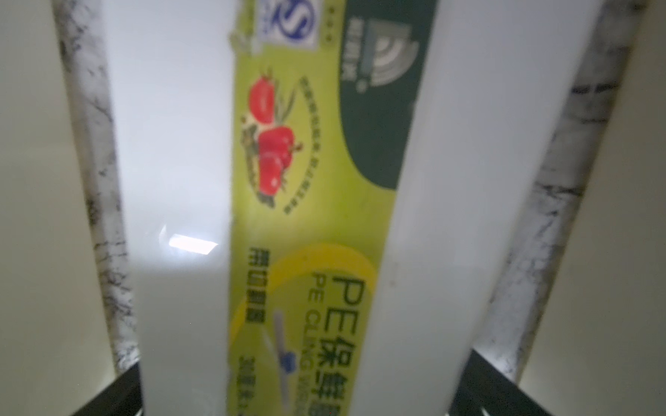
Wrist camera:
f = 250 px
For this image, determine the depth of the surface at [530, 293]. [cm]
9.3
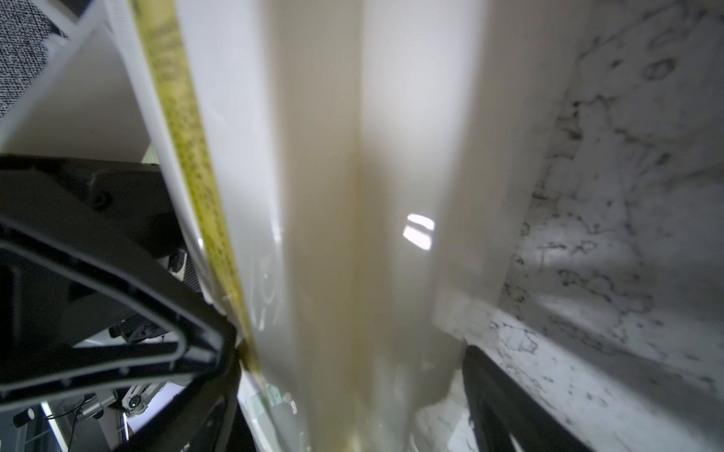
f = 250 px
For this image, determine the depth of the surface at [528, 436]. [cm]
6.0
